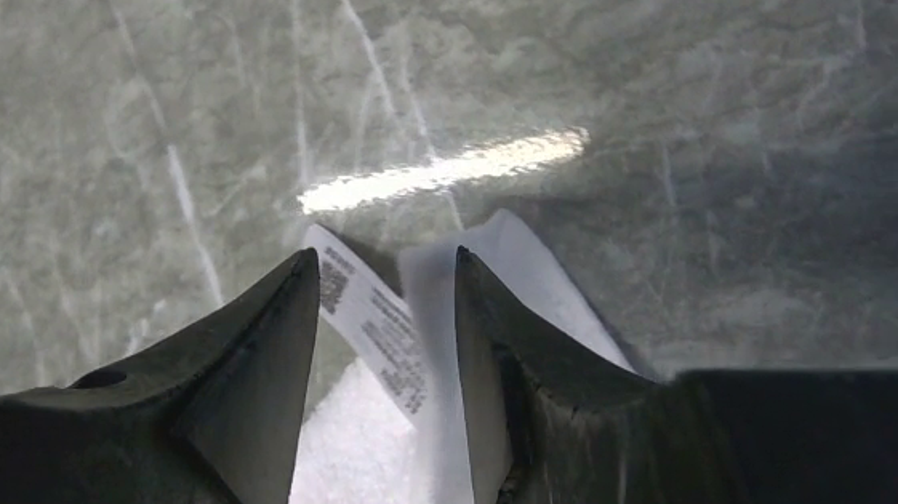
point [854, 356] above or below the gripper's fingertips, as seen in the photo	Below.
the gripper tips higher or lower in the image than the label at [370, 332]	Higher.
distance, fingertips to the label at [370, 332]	7.5 cm.
